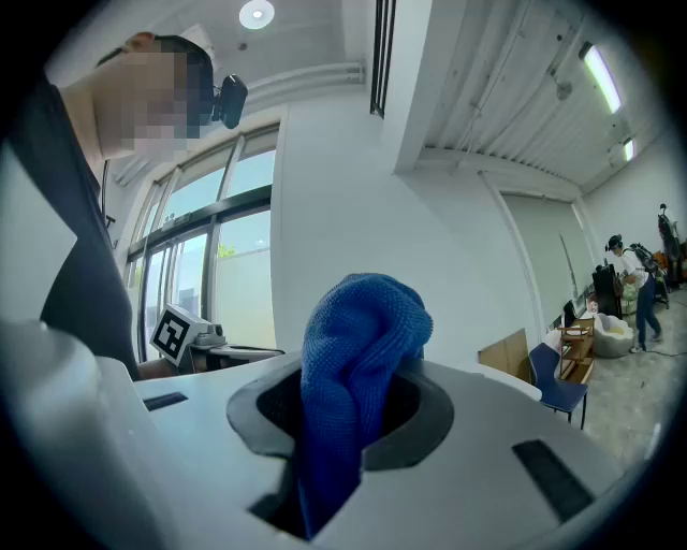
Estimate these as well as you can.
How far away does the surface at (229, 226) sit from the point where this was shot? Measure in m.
Roughly 1.625 meters.
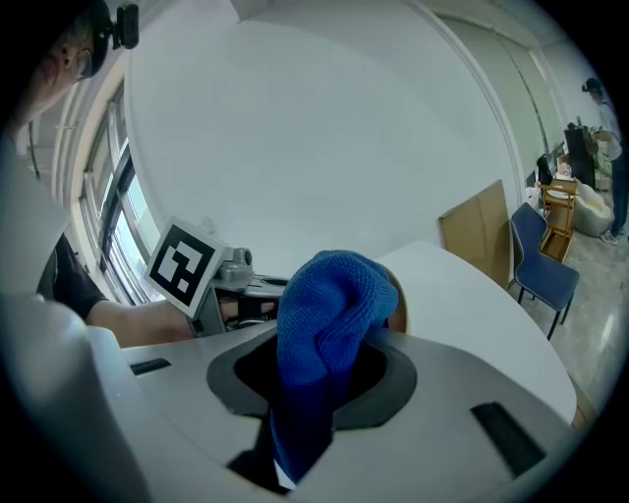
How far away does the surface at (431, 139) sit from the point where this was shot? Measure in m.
Roughly 0.498 meters.
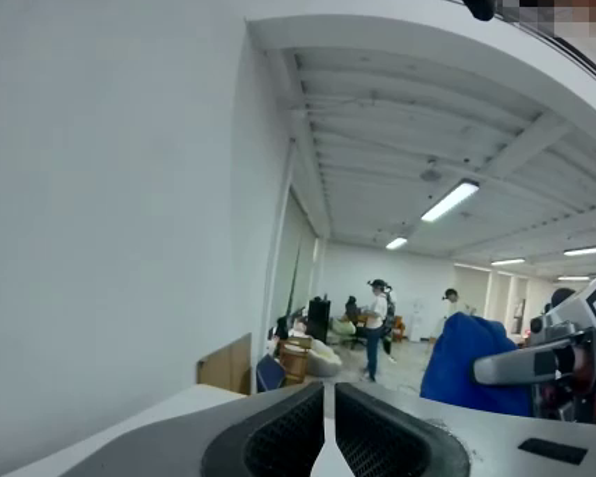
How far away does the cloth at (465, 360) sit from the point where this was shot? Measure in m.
Roughly 0.128 meters.
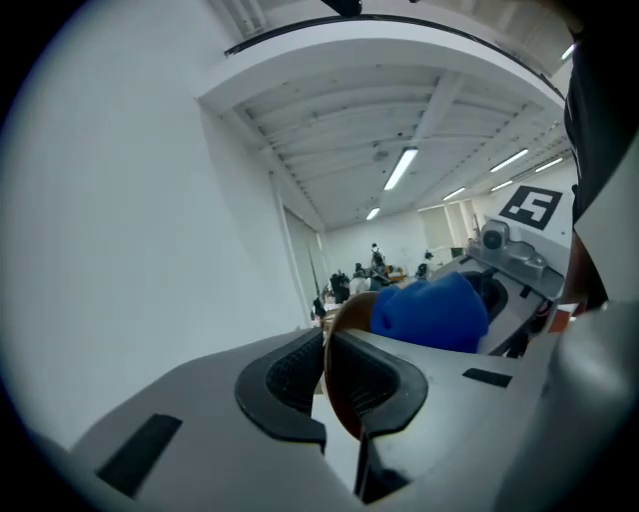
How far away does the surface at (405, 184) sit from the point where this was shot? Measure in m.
Roughly 3.358 meters.
